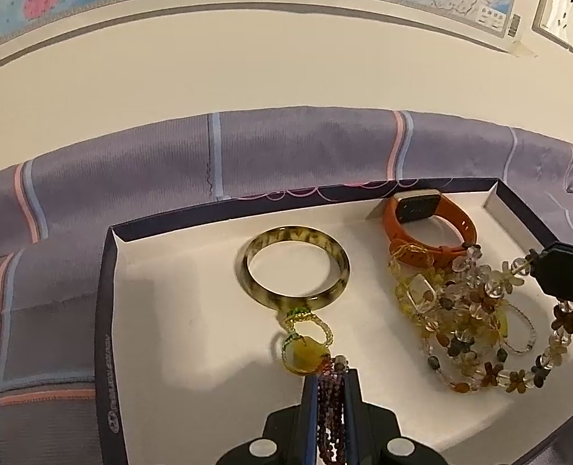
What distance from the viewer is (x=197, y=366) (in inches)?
5.94

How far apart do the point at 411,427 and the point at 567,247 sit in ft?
0.348

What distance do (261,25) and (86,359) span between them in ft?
0.834

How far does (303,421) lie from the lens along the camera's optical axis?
85 millimetres

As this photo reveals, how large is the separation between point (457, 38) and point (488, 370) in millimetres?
303

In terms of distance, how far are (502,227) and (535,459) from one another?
19.4 centimetres

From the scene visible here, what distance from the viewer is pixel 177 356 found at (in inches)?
6.08

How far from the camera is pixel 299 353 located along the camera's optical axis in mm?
150

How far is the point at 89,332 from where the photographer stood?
6.29 inches

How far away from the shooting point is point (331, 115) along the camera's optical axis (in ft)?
0.937

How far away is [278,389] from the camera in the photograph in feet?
0.472

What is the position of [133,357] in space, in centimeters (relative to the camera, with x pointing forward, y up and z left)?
(15.3, -5.9, 8.0)

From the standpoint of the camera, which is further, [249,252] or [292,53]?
[292,53]

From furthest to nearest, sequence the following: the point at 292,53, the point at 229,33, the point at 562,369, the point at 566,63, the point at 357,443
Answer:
the point at 566,63 → the point at 292,53 → the point at 229,33 → the point at 562,369 → the point at 357,443

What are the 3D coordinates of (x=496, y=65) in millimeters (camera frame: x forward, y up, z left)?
(292, 198, -218)

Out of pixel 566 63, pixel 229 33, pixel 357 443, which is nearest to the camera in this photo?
pixel 357 443

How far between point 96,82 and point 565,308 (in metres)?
0.327

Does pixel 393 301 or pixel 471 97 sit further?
pixel 471 97

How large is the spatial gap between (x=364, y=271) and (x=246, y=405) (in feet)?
0.344

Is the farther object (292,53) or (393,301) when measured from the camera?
(292,53)

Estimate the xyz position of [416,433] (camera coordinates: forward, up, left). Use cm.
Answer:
(12.7, -9.0, -5.8)

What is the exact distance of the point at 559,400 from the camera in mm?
133

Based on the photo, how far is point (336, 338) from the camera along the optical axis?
0.543 feet
